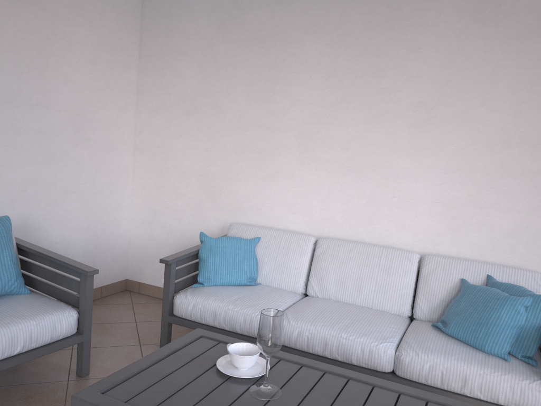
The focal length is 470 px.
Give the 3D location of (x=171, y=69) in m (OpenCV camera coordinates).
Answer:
(-0.78, -1.06, 3.73)

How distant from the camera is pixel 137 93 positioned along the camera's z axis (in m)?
3.89

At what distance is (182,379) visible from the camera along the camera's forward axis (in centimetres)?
165

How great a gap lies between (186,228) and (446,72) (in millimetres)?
2210

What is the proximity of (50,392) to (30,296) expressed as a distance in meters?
0.51

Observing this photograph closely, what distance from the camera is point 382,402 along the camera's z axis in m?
1.61

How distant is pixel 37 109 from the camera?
3.07 m

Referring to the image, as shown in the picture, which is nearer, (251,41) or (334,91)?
(334,91)

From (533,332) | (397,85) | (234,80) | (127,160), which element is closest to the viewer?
(533,332)

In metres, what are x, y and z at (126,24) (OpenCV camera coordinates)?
(-1.14, -1.41, 3.69)

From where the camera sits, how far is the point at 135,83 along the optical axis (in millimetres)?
3861

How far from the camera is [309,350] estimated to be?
8.16ft

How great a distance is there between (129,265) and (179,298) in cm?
136

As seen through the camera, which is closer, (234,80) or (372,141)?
(372,141)

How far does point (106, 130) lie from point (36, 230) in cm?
94

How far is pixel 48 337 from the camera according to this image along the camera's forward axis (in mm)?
2312

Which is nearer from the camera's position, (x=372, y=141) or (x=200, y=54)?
(x=372, y=141)

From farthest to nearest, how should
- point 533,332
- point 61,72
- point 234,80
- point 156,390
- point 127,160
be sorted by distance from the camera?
point 127,160
point 234,80
point 61,72
point 533,332
point 156,390

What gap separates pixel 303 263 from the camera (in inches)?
121

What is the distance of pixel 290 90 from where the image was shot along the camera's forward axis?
3311mm

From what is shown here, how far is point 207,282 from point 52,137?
1.46 metres

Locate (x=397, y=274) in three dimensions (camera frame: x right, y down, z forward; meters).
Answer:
(0.76, 0.43, 2.82)

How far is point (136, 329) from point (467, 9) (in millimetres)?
2955
